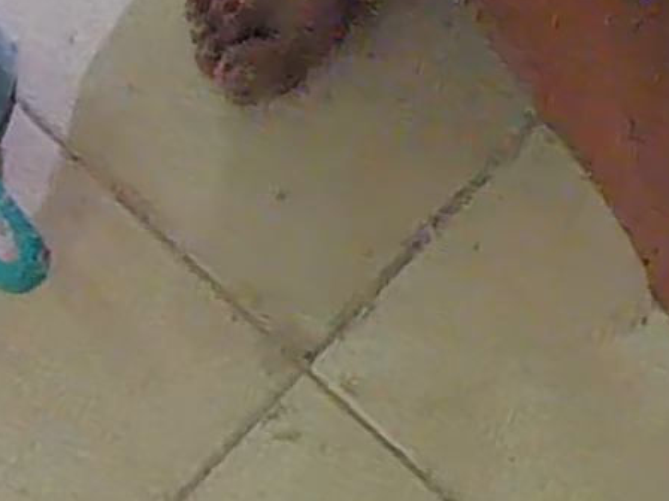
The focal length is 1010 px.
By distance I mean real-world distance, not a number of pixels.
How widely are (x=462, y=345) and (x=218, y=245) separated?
13.7 cm

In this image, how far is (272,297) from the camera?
1.704 feet

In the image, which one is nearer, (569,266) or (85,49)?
(569,266)

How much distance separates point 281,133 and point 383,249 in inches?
3.36

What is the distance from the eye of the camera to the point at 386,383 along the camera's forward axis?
49.9 cm

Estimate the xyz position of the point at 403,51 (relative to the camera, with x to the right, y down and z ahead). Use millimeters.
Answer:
(37, -105, 531)

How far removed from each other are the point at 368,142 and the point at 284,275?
8.3cm

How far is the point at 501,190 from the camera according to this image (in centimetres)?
51.9

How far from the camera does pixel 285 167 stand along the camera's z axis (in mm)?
539

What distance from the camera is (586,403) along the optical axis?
49.2 centimetres

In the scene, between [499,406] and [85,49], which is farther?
[85,49]

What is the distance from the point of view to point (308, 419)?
492mm

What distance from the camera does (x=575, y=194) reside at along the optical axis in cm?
51.3

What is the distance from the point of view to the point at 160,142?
1.795ft

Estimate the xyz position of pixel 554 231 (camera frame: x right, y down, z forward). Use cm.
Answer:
(11.3, -0.9, 51.3)

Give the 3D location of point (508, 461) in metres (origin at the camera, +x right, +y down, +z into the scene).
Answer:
(0.084, 0.102, 0.486)

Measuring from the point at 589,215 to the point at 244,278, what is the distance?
18.0 cm

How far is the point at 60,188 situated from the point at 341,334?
17.0 centimetres

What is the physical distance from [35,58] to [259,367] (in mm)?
212

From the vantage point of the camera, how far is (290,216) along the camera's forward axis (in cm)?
53.1
